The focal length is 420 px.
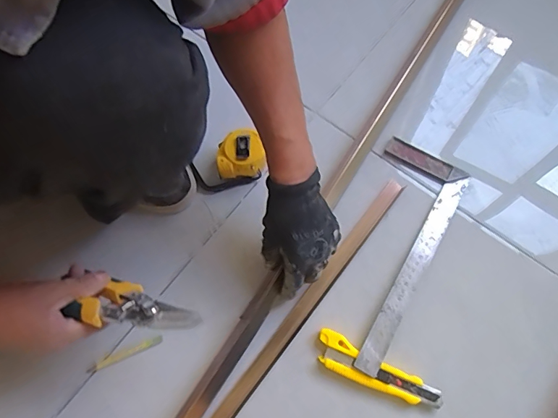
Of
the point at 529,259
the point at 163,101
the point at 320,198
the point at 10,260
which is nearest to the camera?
the point at 163,101

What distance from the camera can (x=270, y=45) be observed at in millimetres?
402

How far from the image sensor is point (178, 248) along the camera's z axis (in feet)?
1.86

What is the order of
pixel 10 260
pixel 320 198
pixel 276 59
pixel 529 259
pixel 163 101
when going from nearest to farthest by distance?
1. pixel 163 101
2. pixel 276 59
3. pixel 320 198
4. pixel 529 259
5. pixel 10 260

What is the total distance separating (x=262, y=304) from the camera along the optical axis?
1.706 feet

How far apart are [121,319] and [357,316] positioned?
266mm

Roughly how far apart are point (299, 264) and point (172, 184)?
213 mm

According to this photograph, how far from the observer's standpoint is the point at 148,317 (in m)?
0.40

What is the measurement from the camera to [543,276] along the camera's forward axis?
1.718ft

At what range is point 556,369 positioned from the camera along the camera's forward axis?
48.7 cm

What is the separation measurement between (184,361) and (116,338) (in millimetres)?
94

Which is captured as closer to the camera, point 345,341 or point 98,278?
point 98,278

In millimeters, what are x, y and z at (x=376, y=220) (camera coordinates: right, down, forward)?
(135, 15, 573)

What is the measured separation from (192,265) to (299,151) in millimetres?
223

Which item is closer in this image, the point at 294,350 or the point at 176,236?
the point at 294,350

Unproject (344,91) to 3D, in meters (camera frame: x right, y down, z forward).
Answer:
(0.100, -0.178, 0.630)

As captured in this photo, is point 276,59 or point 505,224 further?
point 505,224

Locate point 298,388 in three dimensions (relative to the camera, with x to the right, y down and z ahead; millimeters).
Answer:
(24, 217, 508)

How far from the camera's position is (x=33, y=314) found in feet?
1.30

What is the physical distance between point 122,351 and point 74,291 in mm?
138

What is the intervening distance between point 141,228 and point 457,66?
52.7cm

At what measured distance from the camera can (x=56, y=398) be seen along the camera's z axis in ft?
1.85

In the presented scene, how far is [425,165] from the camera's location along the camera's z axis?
1.889 ft
